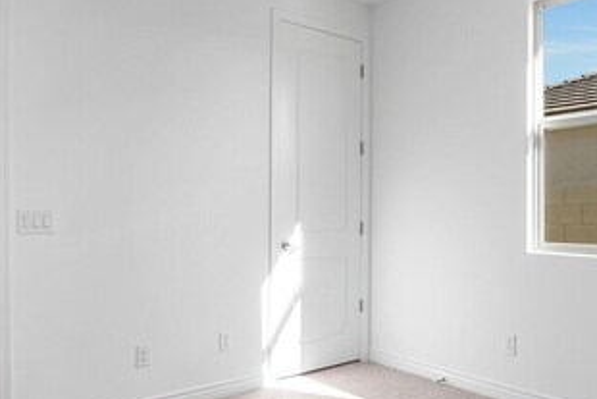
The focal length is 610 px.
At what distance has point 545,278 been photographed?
10.8ft

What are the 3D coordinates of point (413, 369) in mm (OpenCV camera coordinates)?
(794, 1166, 4102)

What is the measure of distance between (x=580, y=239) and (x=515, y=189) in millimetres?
459

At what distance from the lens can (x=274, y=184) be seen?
12.9 feet

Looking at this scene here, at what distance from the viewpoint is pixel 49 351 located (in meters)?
3.06

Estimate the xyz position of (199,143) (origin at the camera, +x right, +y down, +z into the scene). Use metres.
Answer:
(-0.57, -0.32, 3.60)

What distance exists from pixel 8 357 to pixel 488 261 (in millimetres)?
2630

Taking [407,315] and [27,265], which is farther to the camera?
[407,315]

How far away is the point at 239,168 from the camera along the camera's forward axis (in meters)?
3.77

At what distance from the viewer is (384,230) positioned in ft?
14.4

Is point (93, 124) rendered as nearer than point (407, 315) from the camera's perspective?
Yes

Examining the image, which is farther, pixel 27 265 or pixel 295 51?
pixel 295 51

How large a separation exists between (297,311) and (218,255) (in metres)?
0.74

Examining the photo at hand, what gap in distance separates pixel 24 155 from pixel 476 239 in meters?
2.54

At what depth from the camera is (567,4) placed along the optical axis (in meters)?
3.36

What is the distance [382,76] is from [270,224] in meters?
1.41

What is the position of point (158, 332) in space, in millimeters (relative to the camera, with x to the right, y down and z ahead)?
(-766, 741, 3416)

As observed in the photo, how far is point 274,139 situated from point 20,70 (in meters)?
1.51

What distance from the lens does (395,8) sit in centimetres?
432

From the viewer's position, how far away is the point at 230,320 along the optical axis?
3.71 metres

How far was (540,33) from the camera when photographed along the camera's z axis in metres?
3.47
